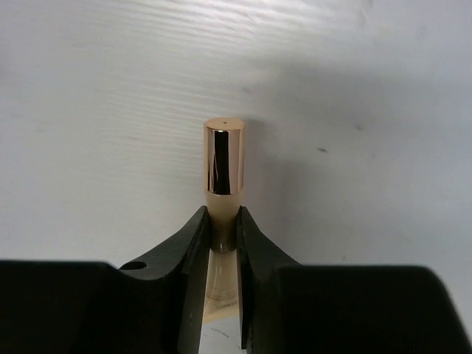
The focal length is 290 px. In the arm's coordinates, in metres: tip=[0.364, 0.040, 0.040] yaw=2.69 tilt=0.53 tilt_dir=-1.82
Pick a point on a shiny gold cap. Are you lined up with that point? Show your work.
Shiny gold cap: at (223, 159)
Going straight down, the gripper lands at: (224, 213)
Gap right in the picture ~ 0.003 m
Gap up in the picture ~ 0.034 m
Picture right, in the arm's axes = (cos(yaw), sin(yaw)) = (cos(2.69), sin(2.69)) = (-0.900, 0.436)
Picture up, in the arm's axes = (-sin(yaw), cos(yaw)) = (-0.436, -0.900)
Move = gap right * picture right + gap up * picture up = 0.003 * (-0.900, 0.436) + 0.034 * (-0.436, -0.900) = (-0.018, -0.029) m
Goal = tip + move = (0.364, 0.040) + (-0.018, -0.029) = (0.346, 0.011) m
Distance to move = sqrt((-0.018)**2 + (-0.029)**2) = 0.034 m
Lined up (within 0.02 m)? 0.034 >= 0.02, so no
